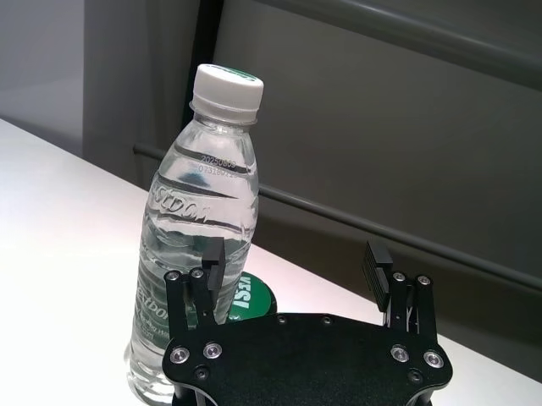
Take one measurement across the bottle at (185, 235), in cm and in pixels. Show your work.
True size ~ 5.8 cm
Edge pixels: (142, 225), (247, 250)
Size in the image = sqrt((247 - 142)**2 + (250 - 225)**2) = 108 px
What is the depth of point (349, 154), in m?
0.80
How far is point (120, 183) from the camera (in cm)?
48.0
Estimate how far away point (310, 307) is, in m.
0.37
